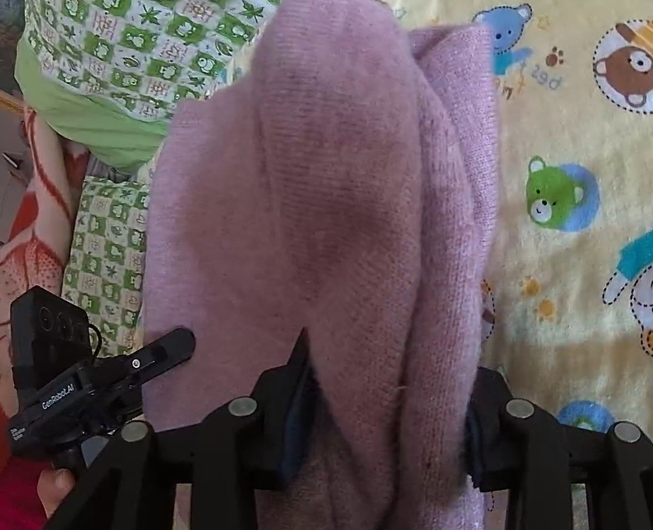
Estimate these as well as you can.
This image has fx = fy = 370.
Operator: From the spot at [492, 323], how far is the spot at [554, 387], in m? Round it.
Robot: 0.03 meters
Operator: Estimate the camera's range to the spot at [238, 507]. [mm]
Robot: 55 millimeters
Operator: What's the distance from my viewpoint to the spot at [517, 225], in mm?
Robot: 107 millimeters
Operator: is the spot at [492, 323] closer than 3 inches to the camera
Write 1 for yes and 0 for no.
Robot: 0
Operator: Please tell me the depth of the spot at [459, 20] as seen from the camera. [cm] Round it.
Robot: 13 centimeters
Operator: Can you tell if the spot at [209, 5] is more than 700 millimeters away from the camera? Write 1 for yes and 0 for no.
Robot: 0
